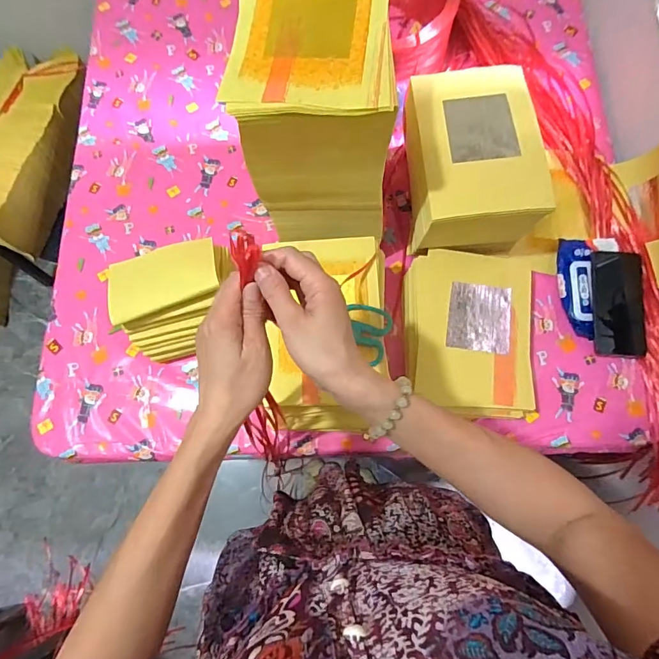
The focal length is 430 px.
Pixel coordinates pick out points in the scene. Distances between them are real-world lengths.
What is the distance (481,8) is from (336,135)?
0.66 metres

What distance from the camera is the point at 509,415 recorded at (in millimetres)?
626

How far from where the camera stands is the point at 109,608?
298 mm

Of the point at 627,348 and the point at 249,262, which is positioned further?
the point at 627,348

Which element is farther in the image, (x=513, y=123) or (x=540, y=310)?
(x=540, y=310)

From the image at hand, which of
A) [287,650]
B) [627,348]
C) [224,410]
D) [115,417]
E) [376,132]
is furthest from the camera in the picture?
[627,348]

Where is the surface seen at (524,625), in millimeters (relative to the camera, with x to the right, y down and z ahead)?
(95, 145, 210)

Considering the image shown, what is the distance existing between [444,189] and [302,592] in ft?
1.59

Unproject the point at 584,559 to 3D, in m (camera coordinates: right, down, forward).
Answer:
(0.177, 0.159, 0.297)

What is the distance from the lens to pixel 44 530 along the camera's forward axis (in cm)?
129.4

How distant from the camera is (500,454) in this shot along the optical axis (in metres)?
0.34

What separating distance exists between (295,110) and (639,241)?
614mm

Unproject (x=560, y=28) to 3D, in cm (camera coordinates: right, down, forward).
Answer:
(45.7, -59.7, 85.0)

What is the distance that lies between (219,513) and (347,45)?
122.7cm

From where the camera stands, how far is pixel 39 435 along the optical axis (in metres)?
0.65

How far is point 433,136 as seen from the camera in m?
0.58

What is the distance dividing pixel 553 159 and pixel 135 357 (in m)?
0.79

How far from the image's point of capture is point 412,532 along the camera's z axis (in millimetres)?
433

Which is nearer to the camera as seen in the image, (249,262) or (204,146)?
(249,262)

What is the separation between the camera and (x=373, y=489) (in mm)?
584

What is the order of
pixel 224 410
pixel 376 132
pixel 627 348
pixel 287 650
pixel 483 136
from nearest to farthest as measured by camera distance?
1. pixel 287 650
2. pixel 224 410
3. pixel 376 132
4. pixel 483 136
5. pixel 627 348

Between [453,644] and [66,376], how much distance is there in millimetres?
669

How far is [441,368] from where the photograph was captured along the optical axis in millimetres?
616
